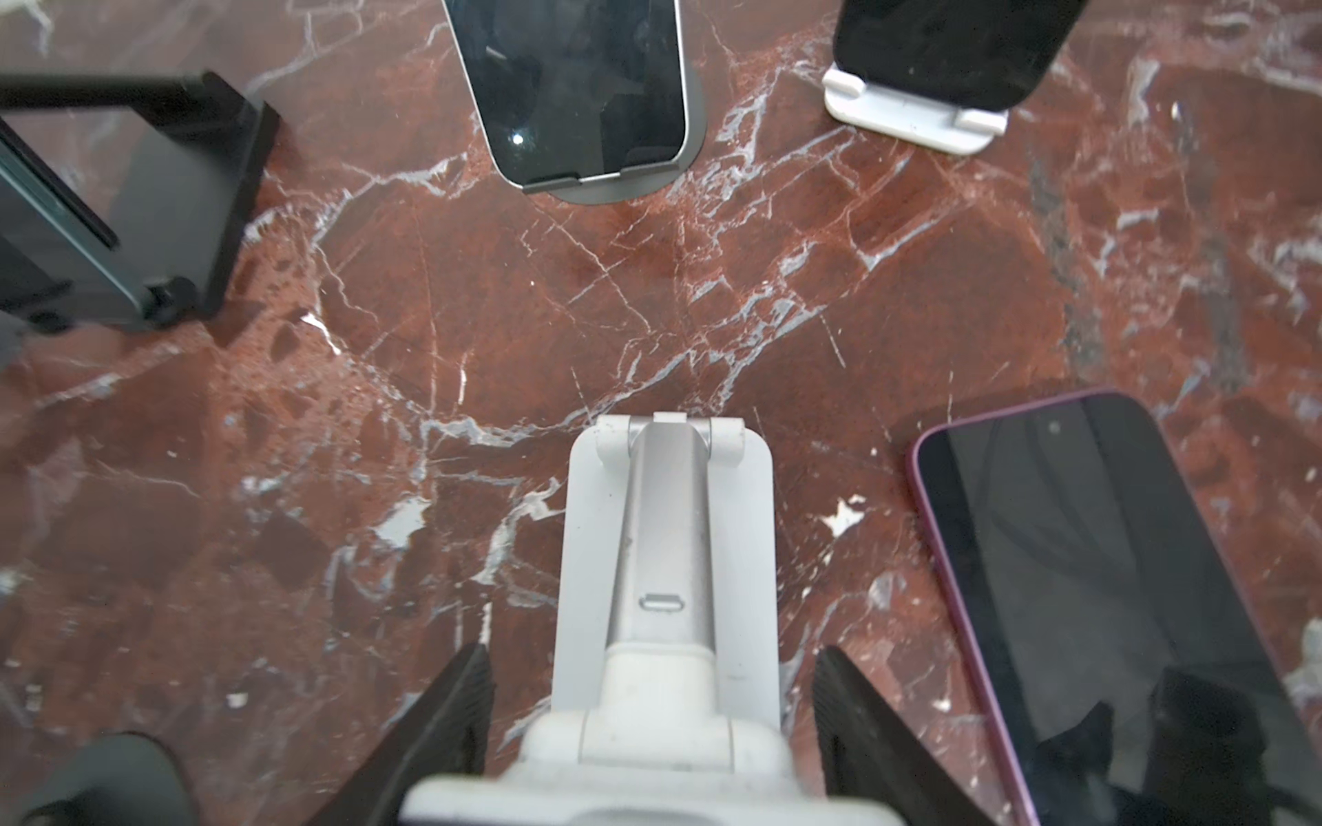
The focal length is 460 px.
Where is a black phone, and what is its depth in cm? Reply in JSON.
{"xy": [571, 67], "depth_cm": 14.9}
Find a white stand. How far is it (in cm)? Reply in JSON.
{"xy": [925, 122], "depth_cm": 17.8}
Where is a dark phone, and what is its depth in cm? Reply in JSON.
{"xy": [966, 53], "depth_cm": 15.9}
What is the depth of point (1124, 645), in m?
0.127
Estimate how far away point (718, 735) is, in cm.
7.1
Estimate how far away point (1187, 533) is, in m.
0.131
